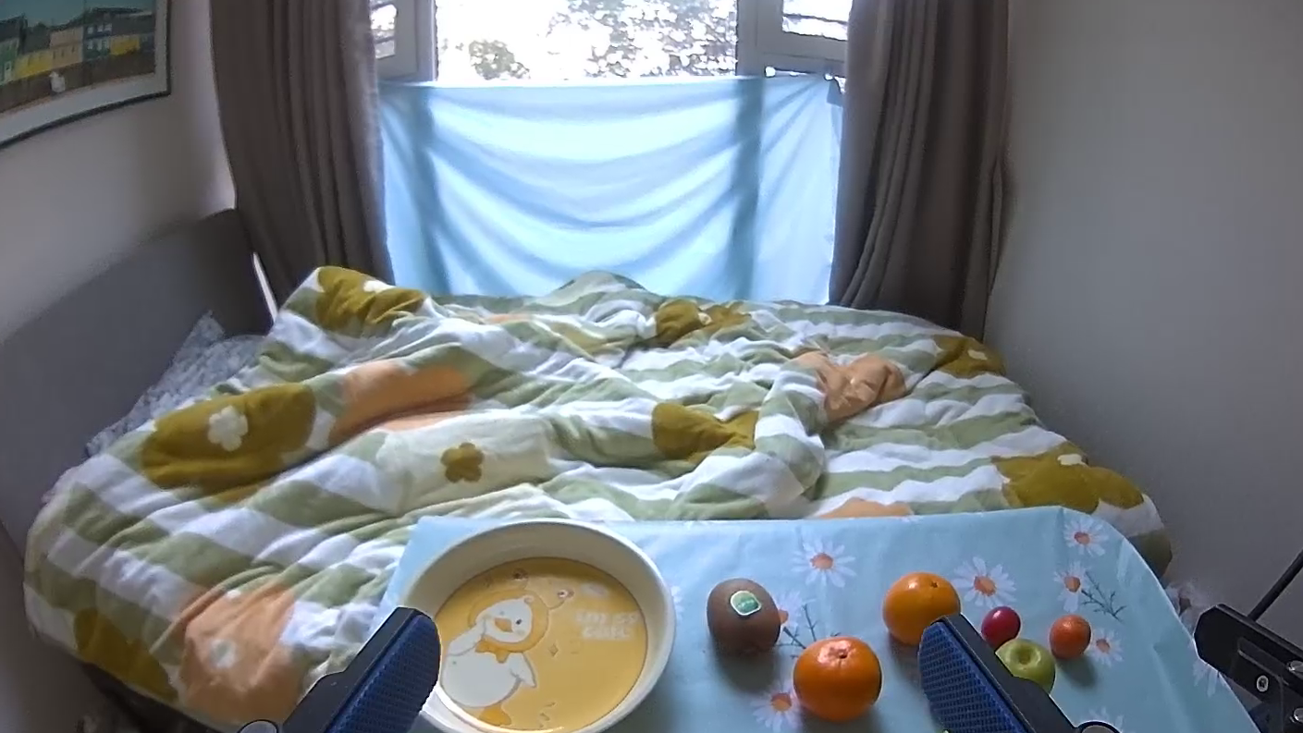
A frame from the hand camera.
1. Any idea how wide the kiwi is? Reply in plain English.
To grasp the kiwi, the gripper must open about 4.9 centimeters.
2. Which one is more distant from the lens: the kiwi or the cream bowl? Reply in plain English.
Of the pair the kiwi and the cream bowl, the one farther out is the cream bowl.
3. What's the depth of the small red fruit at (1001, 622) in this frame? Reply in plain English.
The depth of the small red fruit at (1001, 622) is 36.9 centimeters.
